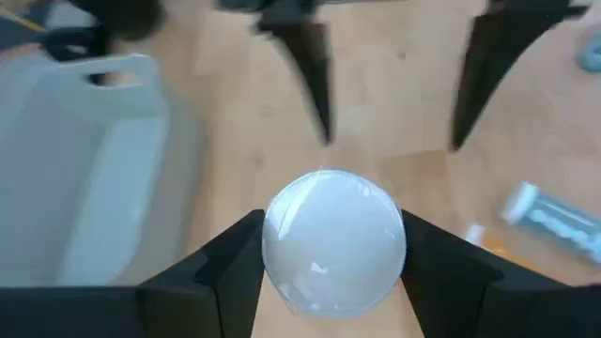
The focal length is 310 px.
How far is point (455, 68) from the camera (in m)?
0.241
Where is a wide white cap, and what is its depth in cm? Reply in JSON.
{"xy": [334, 244], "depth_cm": 9.3}
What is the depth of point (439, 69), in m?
0.244
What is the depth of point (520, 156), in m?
0.206
